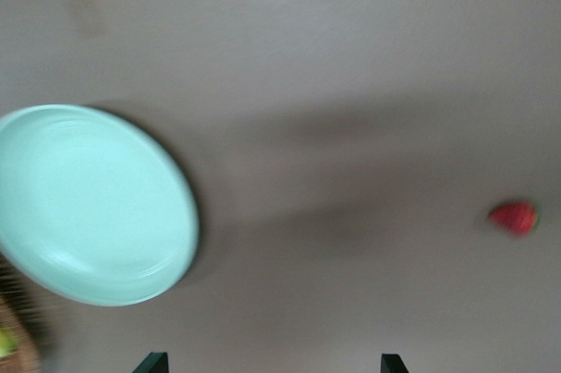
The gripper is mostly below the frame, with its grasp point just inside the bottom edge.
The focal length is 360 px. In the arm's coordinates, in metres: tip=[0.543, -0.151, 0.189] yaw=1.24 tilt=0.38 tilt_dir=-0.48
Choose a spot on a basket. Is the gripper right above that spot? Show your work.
Basket: pixel (14, 359)
Spot straight below the gripper: (299, 201)
Error right in the image ≈ -0.339 m
Error up in the image ≈ -0.195 m
Image right, in the arm's axes = (cos(yaw), sin(yaw)) = (cos(1.24), sin(1.24)) = (0.325, 0.946)
Image up, in the arm's axes = (-sin(yaw), cos(yaw)) = (-0.946, 0.325)
Move = error right × image right + error up × image up = -0.339 × (0.325, 0.946) + (-0.195) × (-0.946, 0.325) = (0.074, -0.384) m
Target = tip + move = (0.543, -0.151) + (0.074, -0.384) = (0.617, -0.535) m
Distance to move = √(0.074² + (-0.384)²) = 0.391 m
Lined up (within 0.02 m)? 0.391 ≥ 0.02, so no
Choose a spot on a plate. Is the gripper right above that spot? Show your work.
Plate: pixel (92, 203)
Spot straight below the gripper: (299, 201)
Error right in the image ≈ -0.200 m
Error up in the image ≈ -0.002 m
Image right, in the arm's axes = (cos(yaw), sin(yaw)) = (cos(1.24), sin(1.24)) = (0.325, 0.946)
Image up, in the arm's axes = (-sin(yaw), cos(yaw)) = (-0.946, 0.325)
Move = error right × image right + error up × image up = -0.200 × (0.325, 0.946) + (-0.002) × (-0.946, 0.325) = (-0.063, -0.190) m
Target = tip + move = (0.543, -0.151) + (-0.063, -0.190) = (0.480, -0.341) m
Distance to move = √((-0.063)² + (-0.190)²) = 0.200 m
Lined up (within 0.02 m)? 0.200 ≥ 0.02, so no
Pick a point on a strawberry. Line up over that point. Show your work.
Strawberry: pixel (513, 218)
Spot straight below the gripper: (299, 201)
Error right in the image ≈ 0.188 m
Error up in the image ≈ -0.006 m
Image right, in the arm's axes = (cos(yaw), sin(yaw)) = (cos(1.24), sin(1.24)) = (0.325, 0.946)
Image up, in the arm's axes = (-sin(yaw), cos(yaw)) = (-0.946, 0.325)
Move = error right × image right + error up × image up = 0.188 × (0.325, 0.946) + (-0.006) × (-0.946, 0.325) = (0.067, 0.176) m
Target = tip + move = (0.543, -0.151) + (0.067, 0.176) = (0.610, 0.025) m
Distance to move = √(0.067² + 0.176²) = 0.188 m
Lined up before the move (within 0.02 m)? 0.188 ≥ 0.02, so no
